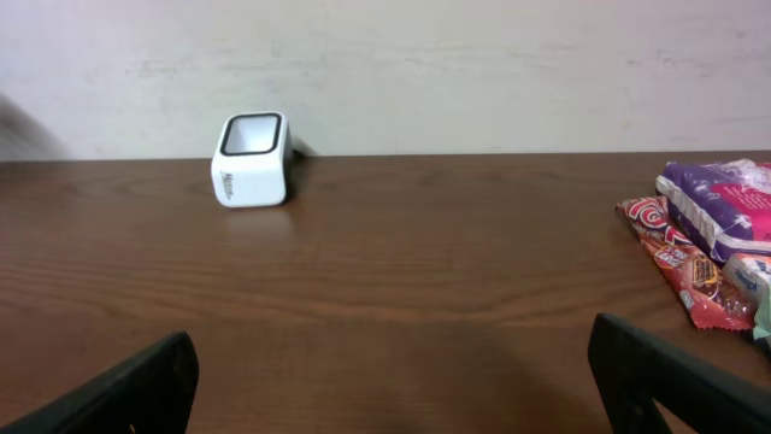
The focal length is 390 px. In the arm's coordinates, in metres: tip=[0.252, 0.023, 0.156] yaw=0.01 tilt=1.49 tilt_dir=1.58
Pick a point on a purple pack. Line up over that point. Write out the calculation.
Purple pack: at (718, 193)
Going straight down, the gripper lands: below the image
Offset right in the image ~ 0.302 m
Offset up in the image ~ 0.252 m
Image right, in the arm's axes = (cos(yaw), sin(yaw)) = (cos(0.01), sin(0.01)) = (1.000, 0.010)
Image up, in the arm's axes = (-sin(yaw), cos(yaw)) = (-0.010, 1.000)
Move = offset right * image right + offset up * image up = 0.302 * (1.000, 0.010) + 0.252 * (-0.010, 1.000) = (0.299, 0.255) m
Goal = tip + move = (0.252, 0.023) + (0.299, 0.255) = (0.551, 0.278) m
Distance to move = sqrt(0.299**2 + 0.255**2) = 0.393 m
Lined up already (within 0.02 m)? 0.393 >= 0.02, so no
